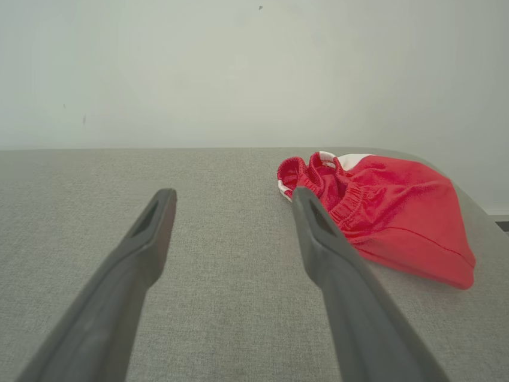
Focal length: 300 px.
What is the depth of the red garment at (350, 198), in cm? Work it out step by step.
True span: about 18.0 cm
Endpoints: (277, 177), (465, 233)
Span in the image = sqrt((465 - 277)^2 + (233 - 177)^2) = 196 px
Distance from the camera = focal length * true span / span in the image = 300 * 18.0 / 196 = 27.6 cm
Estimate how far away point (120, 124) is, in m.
0.587
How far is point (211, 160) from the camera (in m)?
0.431
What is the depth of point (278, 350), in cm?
21.1
